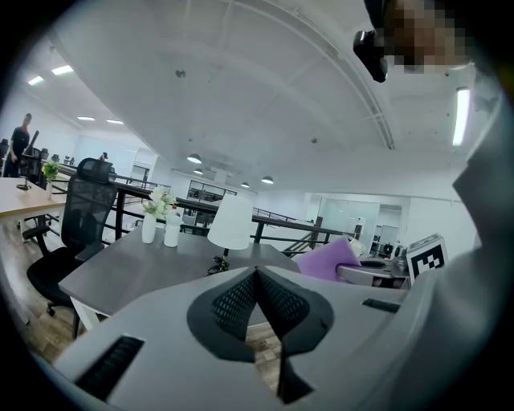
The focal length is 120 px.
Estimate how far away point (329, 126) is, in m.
2.50
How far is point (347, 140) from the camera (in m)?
2.70
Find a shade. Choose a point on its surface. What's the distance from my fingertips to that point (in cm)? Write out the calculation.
Where the fingertips would meet: pixel (265, 260), depth ≈ 11.0 cm
Shade: pixel (230, 229), depth ≈ 39.2 cm
Forward = object depth - fingertip depth = 39.2 - 11.0 = 28.2 cm
Right of the fingertips ≈ -9.6 cm
Down from the fingertips ≈ 2.6 cm
Straight-line distance = √(forward² + right² + down²) = √(28.2² + (-9.6)² + 2.6²) = 29.9 cm
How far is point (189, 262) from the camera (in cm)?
52.8
